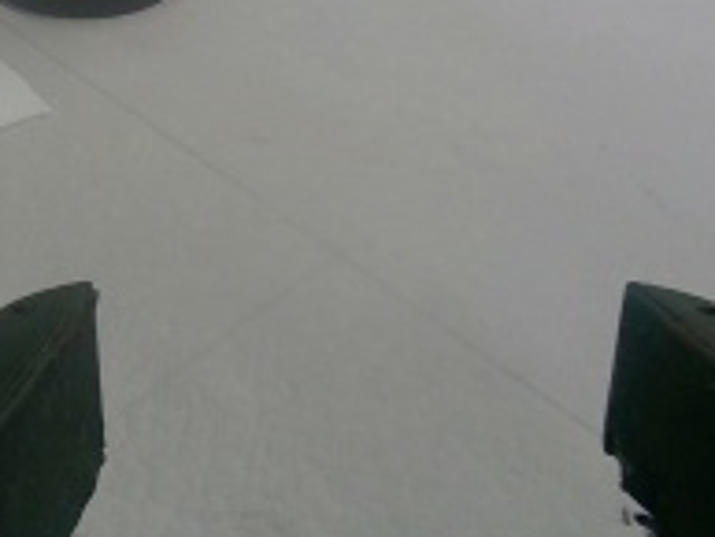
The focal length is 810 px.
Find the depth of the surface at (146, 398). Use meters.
I'd estimate 0.17 metres.

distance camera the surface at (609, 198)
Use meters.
0.23 metres.

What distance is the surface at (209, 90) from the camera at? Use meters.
The surface at (209, 90) sits about 0.25 metres away.

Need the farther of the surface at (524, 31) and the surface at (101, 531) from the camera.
The surface at (524, 31) is the more distant one.

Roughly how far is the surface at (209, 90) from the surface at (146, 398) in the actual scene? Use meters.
That's roughly 0.12 metres.

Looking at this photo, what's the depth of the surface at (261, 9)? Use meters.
The depth is 0.29 metres.

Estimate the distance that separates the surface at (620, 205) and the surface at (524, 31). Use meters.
The distance is about 0.09 metres.

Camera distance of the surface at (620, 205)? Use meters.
Roughly 0.23 metres.

